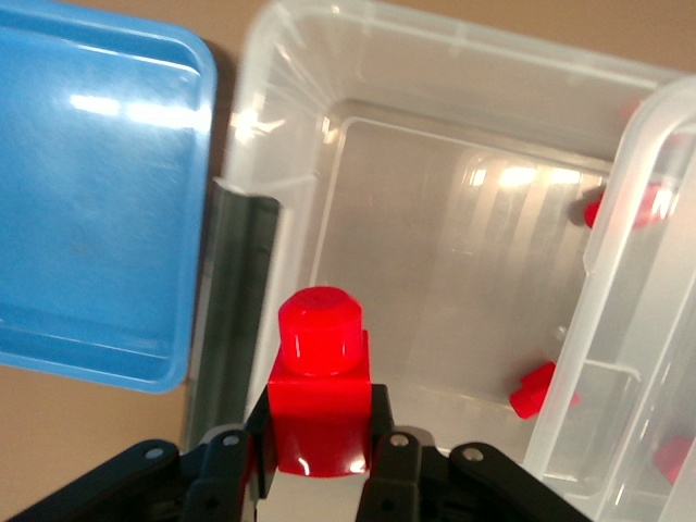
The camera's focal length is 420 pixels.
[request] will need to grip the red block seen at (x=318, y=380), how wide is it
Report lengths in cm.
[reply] About 3.1 centimeters, judging by the image.
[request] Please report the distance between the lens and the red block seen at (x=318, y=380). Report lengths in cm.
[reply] Around 12.7 centimeters.
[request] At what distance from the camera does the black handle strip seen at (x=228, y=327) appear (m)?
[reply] It's 0.236 meters away.
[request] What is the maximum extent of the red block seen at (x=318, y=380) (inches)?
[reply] around 2.4 inches
